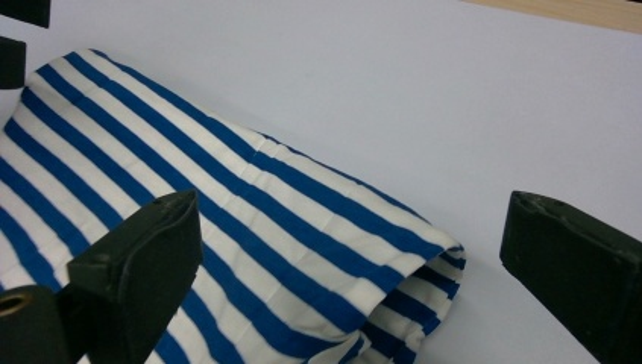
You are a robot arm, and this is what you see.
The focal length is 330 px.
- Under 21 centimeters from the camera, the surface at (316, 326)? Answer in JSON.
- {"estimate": true}
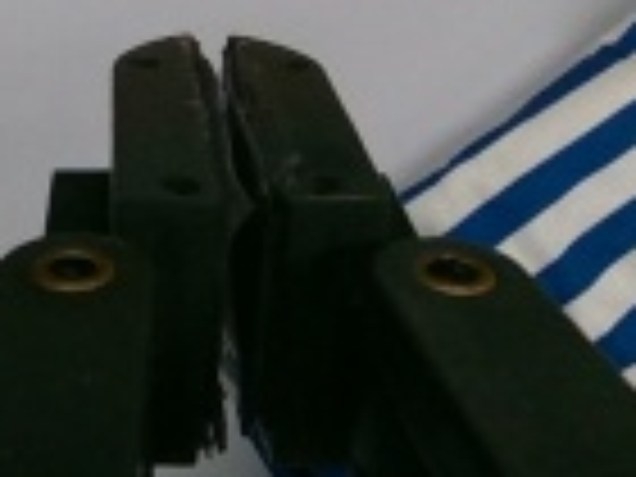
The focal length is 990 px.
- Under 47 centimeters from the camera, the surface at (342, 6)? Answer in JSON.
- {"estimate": true}
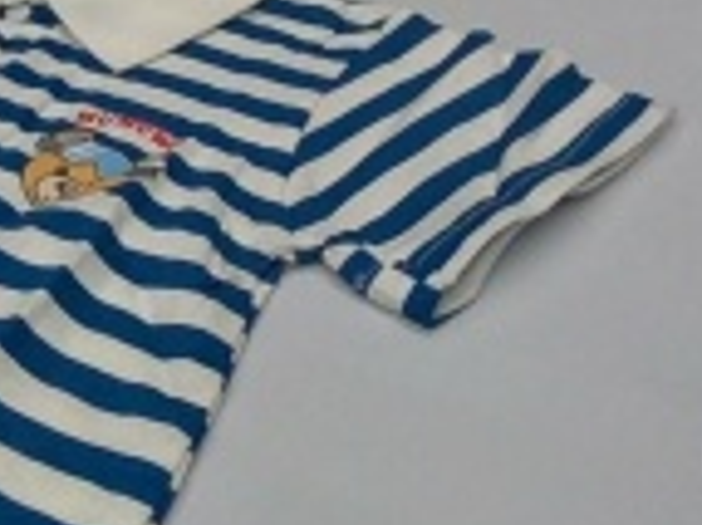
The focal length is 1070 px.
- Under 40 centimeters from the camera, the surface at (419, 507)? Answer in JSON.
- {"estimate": true}
